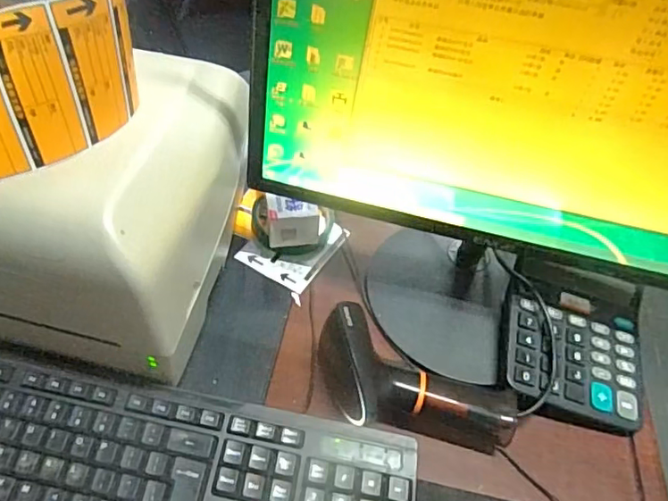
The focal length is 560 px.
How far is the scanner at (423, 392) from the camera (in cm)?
44.0
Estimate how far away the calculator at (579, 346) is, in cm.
48.6
